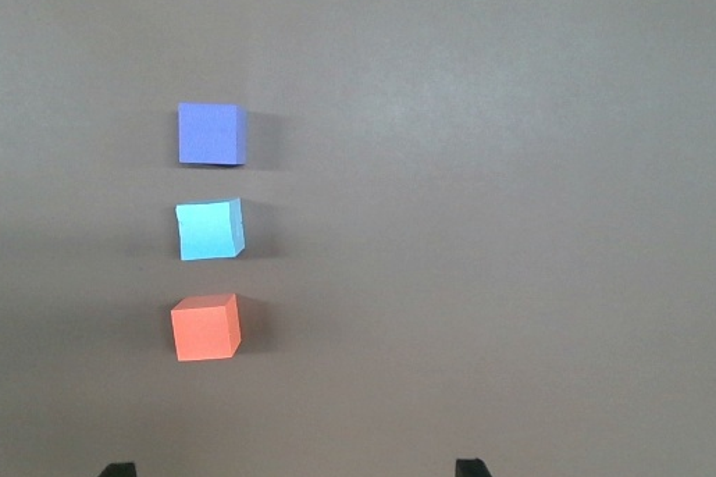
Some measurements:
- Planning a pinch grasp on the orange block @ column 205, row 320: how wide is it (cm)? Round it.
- 7 cm
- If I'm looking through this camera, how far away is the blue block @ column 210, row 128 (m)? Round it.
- 0.55 m
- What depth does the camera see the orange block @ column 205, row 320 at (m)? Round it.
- 0.60 m
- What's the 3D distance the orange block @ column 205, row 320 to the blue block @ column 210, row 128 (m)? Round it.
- 0.21 m
